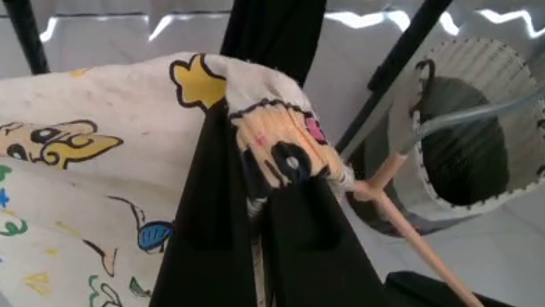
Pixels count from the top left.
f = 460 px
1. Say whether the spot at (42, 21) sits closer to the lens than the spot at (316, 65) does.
yes
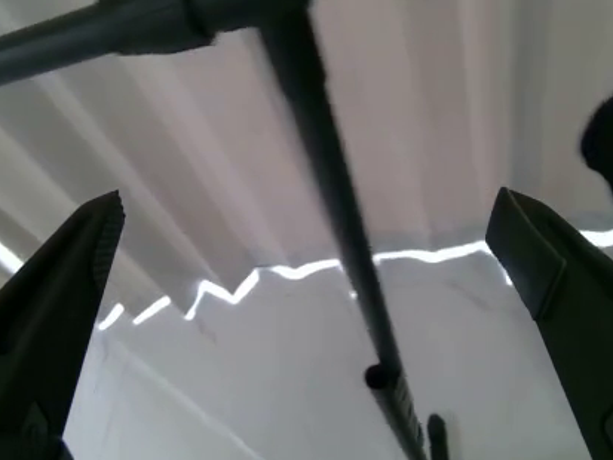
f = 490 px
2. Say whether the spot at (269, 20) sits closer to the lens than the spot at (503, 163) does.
yes
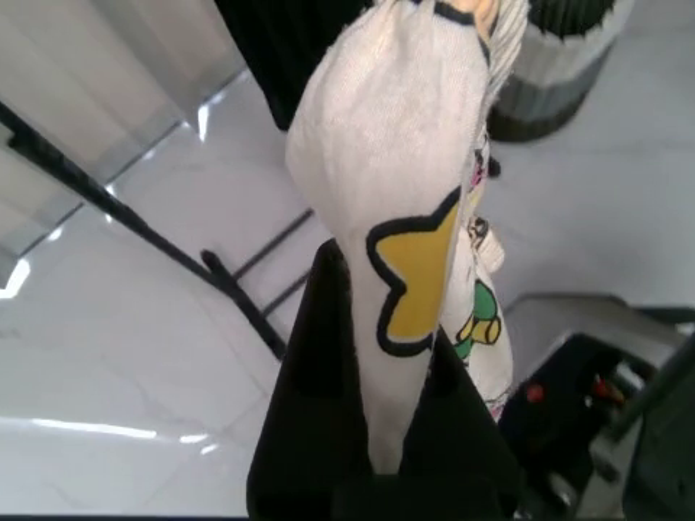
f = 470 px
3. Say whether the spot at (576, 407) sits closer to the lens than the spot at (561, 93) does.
yes
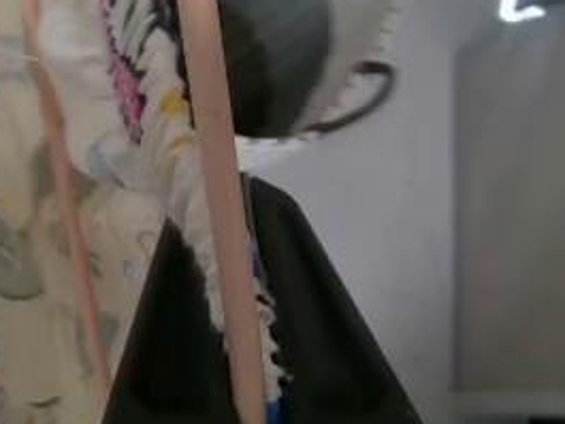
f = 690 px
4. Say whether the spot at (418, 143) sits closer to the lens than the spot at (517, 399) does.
no
